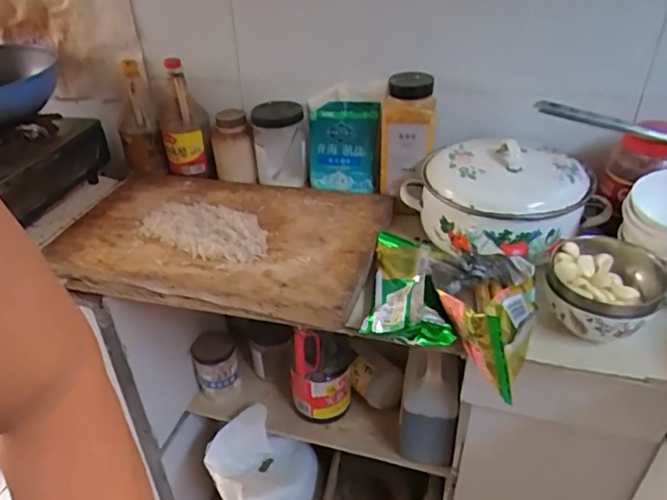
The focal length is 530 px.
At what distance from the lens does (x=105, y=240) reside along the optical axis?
2.610ft

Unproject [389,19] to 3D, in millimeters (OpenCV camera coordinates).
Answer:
(71, -297, 695)

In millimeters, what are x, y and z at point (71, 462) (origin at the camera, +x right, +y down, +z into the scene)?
(-137, 111, 270)

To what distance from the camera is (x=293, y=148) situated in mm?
966

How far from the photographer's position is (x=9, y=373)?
239 millimetres

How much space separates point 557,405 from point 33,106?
3.374 feet

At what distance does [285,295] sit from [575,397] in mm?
386

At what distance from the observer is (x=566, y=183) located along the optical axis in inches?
27.66

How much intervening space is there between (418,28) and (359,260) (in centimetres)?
29.4

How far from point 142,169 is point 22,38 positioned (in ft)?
1.350

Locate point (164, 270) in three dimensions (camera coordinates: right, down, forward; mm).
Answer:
(-234, 28, 722)

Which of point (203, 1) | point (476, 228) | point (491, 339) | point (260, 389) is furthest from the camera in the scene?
point (260, 389)

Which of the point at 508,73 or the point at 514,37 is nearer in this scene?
the point at 514,37

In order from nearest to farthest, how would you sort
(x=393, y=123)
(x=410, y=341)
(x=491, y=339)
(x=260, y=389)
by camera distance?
(x=491, y=339)
(x=410, y=341)
(x=393, y=123)
(x=260, y=389)

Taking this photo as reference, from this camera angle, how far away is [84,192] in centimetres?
103.5

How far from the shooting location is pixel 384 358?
108.6 cm

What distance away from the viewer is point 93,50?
1039 millimetres

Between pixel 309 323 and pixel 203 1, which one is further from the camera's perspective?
pixel 203 1

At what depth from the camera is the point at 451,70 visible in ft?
2.442

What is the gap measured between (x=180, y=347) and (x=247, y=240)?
1.331 ft

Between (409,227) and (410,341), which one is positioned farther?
(409,227)

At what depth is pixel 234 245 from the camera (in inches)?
29.50

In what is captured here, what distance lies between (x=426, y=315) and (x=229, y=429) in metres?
0.574
